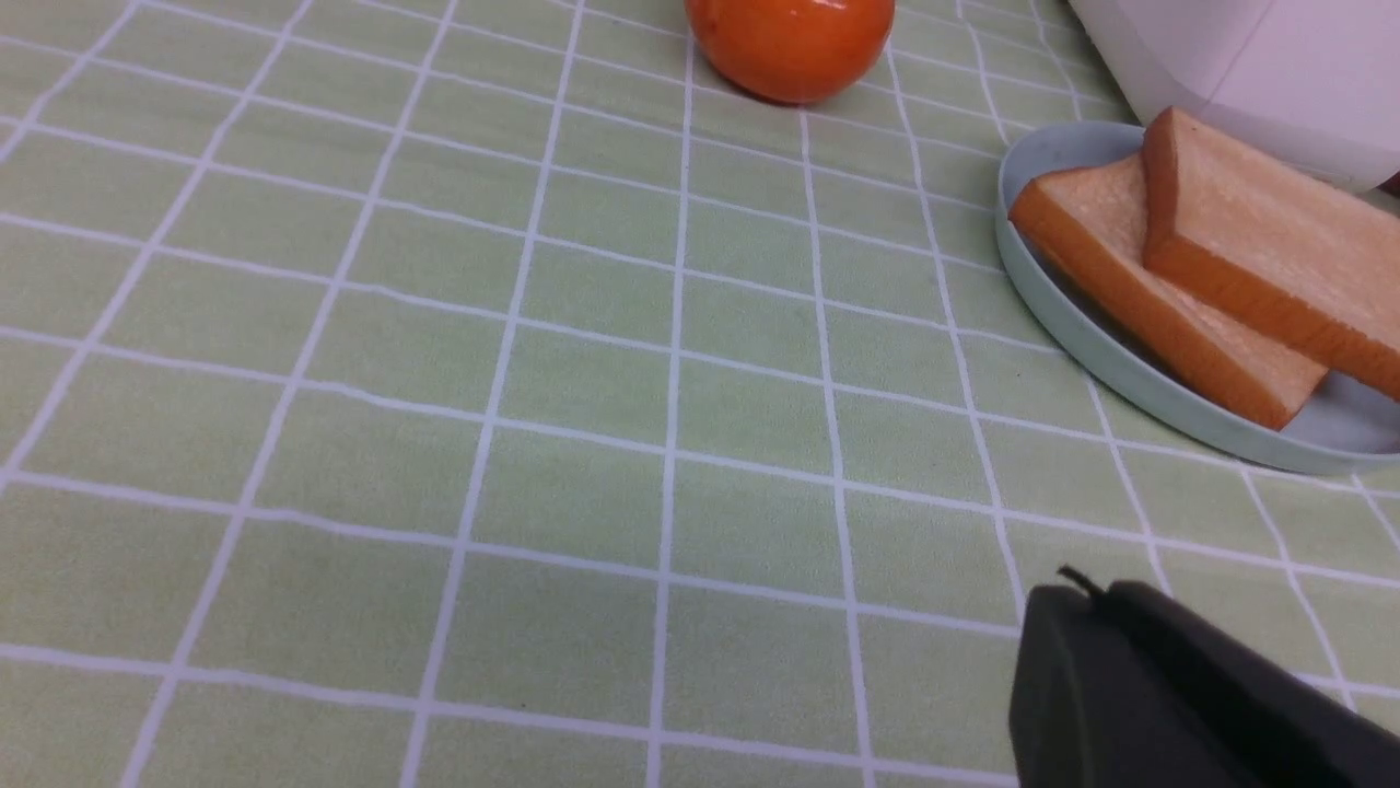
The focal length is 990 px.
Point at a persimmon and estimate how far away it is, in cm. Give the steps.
Pixel: (790, 47)
Endpoints: (703, 52), (879, 52)
Size in pixels = 879 - 703 = 176 px
Physical size: about 6.8 cm
Depth = focal length * physical size / size in pixels = 990 * 6.8 / 176 = 38.2 cm
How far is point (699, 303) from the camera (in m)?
0.303
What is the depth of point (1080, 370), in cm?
33.4
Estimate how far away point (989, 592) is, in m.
0.255
